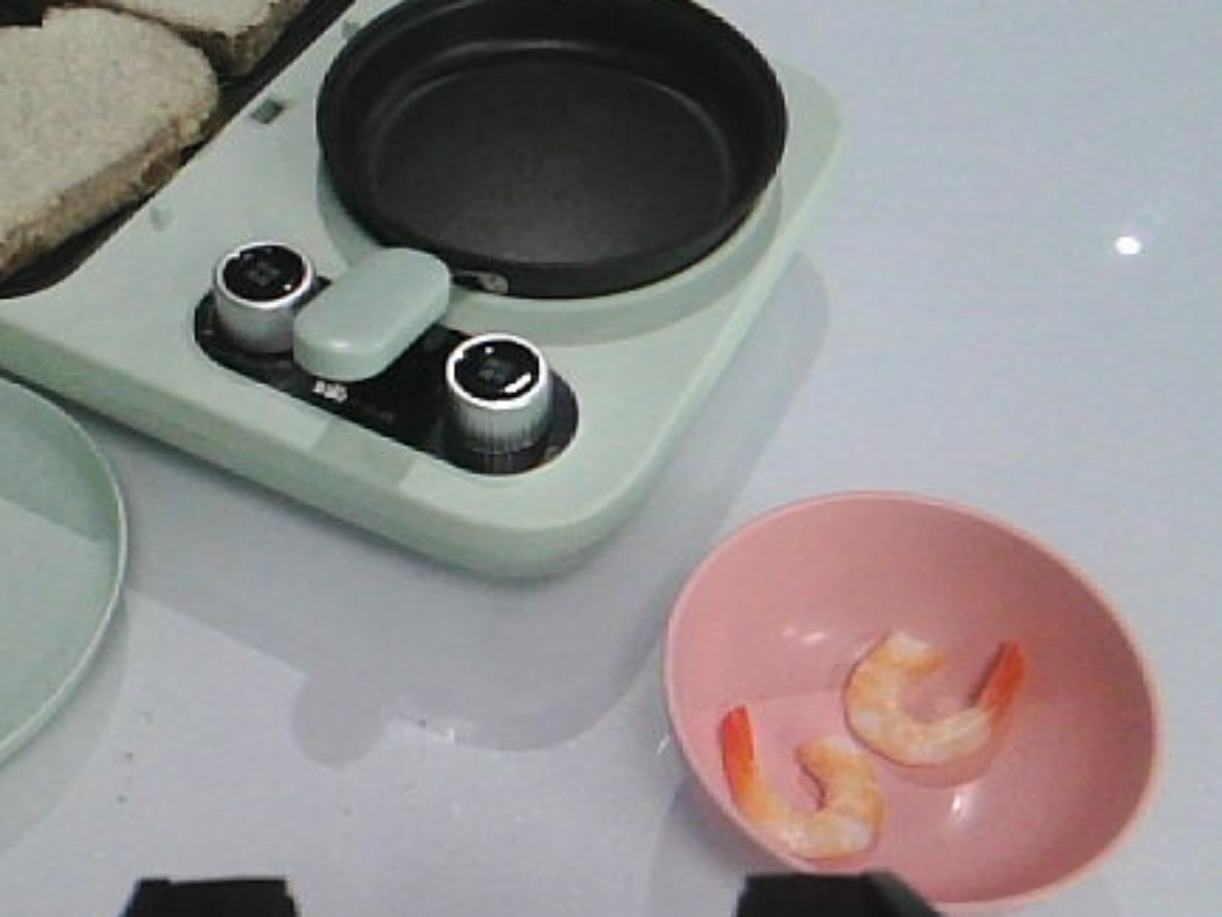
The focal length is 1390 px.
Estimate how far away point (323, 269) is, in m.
0.474
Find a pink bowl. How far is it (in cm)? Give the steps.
Pixel: (1085, 782)
Endpoints: (669, 631), (1155, 761)
Span in pixels = sqrt((1155 - 669)^2 + (761 - 631)^2) = 503 px
True span: about 13.2 cm
Depth = focal length * true span / span in pixels = 1390 * 13.2 / 503 = 36.5 cm
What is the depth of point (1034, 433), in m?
0.513
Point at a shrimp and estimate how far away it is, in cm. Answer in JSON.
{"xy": [873, 720], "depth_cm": 42.7}
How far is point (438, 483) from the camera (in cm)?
42.1
